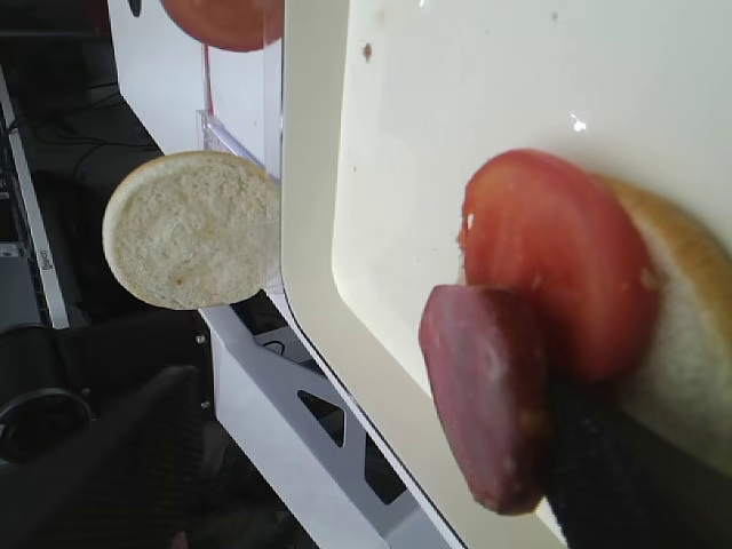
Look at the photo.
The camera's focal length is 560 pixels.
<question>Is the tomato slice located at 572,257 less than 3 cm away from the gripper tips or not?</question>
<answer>no</answer>
